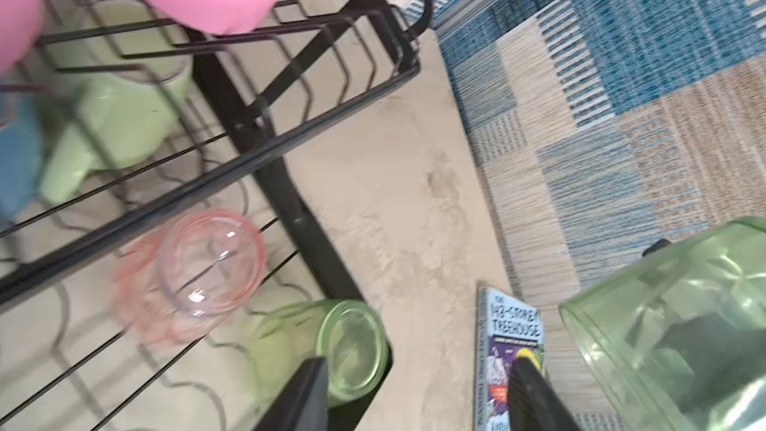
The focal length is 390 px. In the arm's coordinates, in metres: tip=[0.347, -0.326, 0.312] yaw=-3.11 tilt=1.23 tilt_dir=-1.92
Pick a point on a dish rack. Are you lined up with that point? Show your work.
Dish rack: at (42, 415)
Where the gripper would land if lowered straight down: (122, 417)
Offset right in the picture ~ -0.041 m
Offset up in the picture ~ 0.000 m
Picture right, in the arm's axes = (cos(yaw), sin(yaw)) = (cos(-3.11), sin(-3.11)) = (-1.000, -0.032)
Picture up, in the arm's axes = (-sin(yaw), cos(yaw)) = (0.032, -1.000)
Move = offset right * picture right + offset up * picture up = -0.041 * (-1.000, -0.032) + 0.000 * (0.032, -1.000) = (0.041, 0.001) m
Target = tip + move = (0.347, -0.326) + (0.041, 0.001) = (0.388, -0.325) m
Distance to move = sqrt(0.041**2 + 0.001**2) = 0.041 m
Lined up (within 0.02 m)? 0.041 >= 0.02, so no
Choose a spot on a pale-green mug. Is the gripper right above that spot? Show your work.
Pale-green mug: at (118, 102)
Where the gripper would land if lowered straight down: (122, 417)
Offset right in the picture ~ -0.078 m
Offset up in the picture ~ 0.139 m
Picture right, in the arm's axes = (cos(yaw), sin(yaw)) = (cos(-3.11), sin(-3.11)) = (-1.000, -0.032)
Picture up, in the arm's axes = (-sin(yaw), cos(yaw)) = (0.032, -1.000)
Move = offset right * picture right + offset up * picture up = -0.078 * (-1.000, -0.032) + 0.139 * (0.032, -1.000) = (0.082, -0.137) m
Target = tip + move = (0.347, -0.326) + (0.082, -0.137) = (0.429, -0.463) m
Distance to move = sqrt(0.082**2 + (-0.137)**2) = 0.160 m
Lined up (within 0.02 m)? 0.160 >= 0.02, so no
